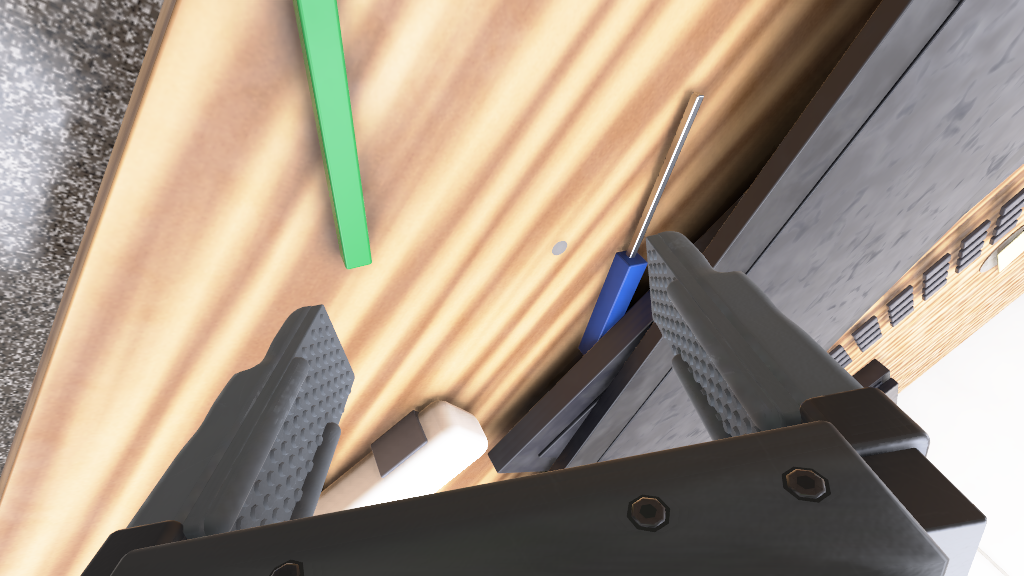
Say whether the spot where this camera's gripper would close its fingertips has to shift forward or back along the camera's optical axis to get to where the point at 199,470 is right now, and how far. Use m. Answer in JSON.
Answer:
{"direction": "back", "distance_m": 0.060}

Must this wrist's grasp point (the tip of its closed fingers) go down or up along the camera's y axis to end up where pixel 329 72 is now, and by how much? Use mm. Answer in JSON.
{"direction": "up", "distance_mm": 115}

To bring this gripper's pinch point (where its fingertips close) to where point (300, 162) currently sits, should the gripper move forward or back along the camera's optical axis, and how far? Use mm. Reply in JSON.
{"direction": "forward", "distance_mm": 144}

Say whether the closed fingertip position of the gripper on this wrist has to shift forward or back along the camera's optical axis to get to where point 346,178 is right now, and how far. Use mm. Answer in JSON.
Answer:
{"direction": "forward", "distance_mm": 144}

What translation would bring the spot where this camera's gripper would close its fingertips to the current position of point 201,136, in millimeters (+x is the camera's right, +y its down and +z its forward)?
(-156, -86, 111)

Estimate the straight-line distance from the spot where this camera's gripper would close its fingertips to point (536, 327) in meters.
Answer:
0.37

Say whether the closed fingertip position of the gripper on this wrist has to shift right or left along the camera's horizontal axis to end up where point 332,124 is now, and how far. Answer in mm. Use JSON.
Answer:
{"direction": "left", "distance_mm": 91}

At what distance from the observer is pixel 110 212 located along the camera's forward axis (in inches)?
10.56

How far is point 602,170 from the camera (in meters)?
0.42

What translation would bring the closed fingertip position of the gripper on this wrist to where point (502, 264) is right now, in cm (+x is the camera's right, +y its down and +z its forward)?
(-0.2, -2.7, 28.2)

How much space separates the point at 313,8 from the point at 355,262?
0.507 ft

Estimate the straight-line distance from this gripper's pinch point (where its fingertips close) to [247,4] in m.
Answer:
0.20

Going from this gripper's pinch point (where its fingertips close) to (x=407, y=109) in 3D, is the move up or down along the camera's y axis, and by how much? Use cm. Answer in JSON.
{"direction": "up", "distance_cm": 11.5}

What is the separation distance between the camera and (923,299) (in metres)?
1.10

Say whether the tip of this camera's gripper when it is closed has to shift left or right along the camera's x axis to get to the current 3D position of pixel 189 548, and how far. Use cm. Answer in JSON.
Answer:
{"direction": "left", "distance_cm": 3.6}

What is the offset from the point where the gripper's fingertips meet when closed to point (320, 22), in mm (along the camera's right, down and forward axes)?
(-85, -132, 87)

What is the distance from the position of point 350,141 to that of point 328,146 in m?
0.01

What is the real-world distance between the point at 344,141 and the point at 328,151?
10mm

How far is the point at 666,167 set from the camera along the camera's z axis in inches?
17.06

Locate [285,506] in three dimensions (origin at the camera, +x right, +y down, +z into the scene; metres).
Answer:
(-0.048, 0.047, 0.108)
